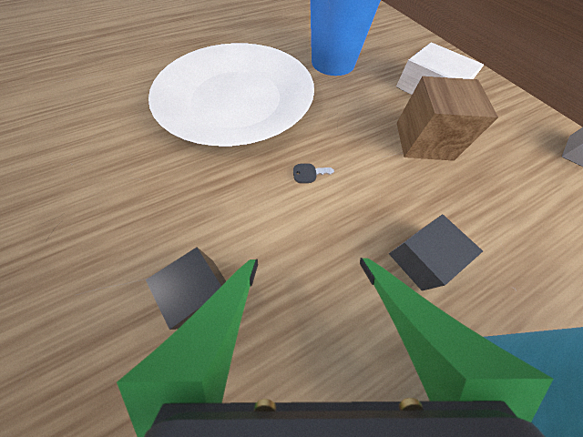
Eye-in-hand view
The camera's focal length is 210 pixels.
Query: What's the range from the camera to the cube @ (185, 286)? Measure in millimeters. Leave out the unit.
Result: 129
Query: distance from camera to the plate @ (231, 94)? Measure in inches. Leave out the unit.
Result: 10.2
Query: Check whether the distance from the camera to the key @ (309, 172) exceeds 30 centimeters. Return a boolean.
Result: false
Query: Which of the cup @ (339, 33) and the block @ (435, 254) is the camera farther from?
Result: cup
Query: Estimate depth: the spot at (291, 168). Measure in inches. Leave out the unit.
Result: 8.4
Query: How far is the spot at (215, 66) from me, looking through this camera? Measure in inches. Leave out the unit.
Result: 10.8
